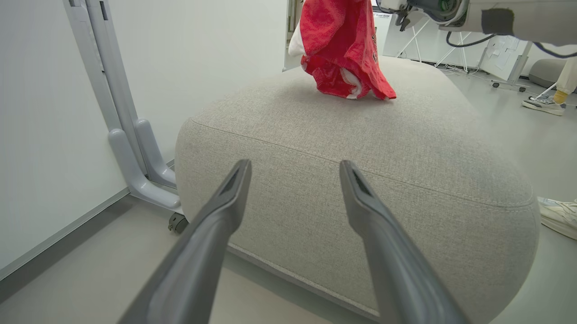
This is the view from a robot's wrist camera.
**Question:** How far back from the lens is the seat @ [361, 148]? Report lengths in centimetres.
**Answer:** approximately 28.2 cm

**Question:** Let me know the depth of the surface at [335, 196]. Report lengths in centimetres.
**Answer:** approximately 27.0 cm

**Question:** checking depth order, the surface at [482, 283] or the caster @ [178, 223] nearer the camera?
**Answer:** the surface at [482, 283]

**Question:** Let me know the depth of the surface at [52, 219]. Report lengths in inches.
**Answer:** approximately 16.7 in

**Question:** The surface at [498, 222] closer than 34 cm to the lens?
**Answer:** yes

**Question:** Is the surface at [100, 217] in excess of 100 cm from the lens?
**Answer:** no

